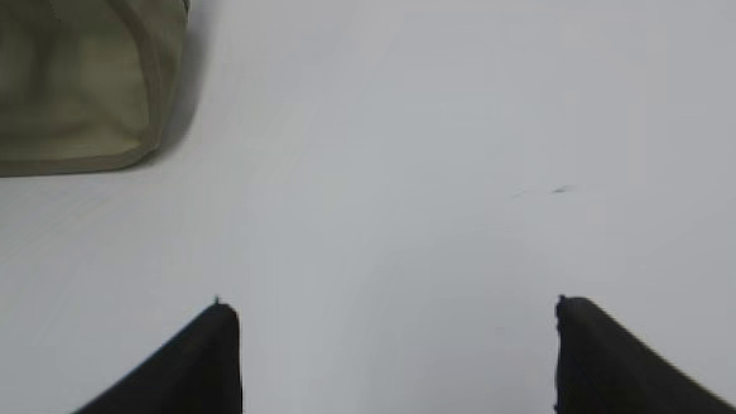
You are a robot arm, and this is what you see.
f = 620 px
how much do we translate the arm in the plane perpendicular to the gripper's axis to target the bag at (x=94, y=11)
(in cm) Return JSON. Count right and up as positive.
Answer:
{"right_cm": -16.7, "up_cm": 3.5}
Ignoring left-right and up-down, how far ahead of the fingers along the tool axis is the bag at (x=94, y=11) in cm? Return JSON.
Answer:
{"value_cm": 27.4}
